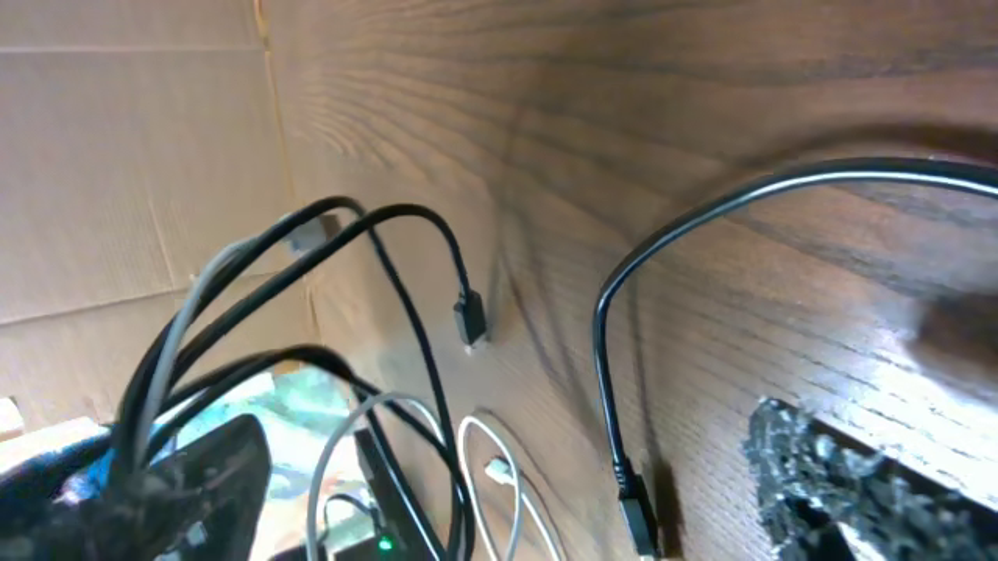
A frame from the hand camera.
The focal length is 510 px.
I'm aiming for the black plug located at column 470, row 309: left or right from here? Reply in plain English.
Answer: To bring the tool in line with the black plug located at column 470, row 309, nudge it left.
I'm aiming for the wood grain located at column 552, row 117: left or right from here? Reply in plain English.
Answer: To bring the tool in line with the wood grain located at column 552, row 117, nudge it right.
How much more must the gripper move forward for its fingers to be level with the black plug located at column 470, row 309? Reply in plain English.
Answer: The forward offset of the black plug located at column 470, row 309 from the gripper's fingertips along the approach axis is 0.162 m.
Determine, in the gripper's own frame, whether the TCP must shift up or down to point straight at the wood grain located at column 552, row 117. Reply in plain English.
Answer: For pointing at the wood grain located at column 552, row 117, the required vertical shift in the tool frame is up.
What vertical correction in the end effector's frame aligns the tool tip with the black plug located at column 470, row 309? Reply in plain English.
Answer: The gripper's vertical error to the black plug located at column 470, row 309, expressed in its own frame, is 0.054 m down.
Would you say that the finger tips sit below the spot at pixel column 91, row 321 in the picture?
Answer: Yes.
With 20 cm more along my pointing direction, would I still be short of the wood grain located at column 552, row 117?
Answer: No
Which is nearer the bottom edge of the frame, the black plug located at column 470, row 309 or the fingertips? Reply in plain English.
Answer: The fingertips are closer to the bottom edge than the black plug located at column 470, row 309.
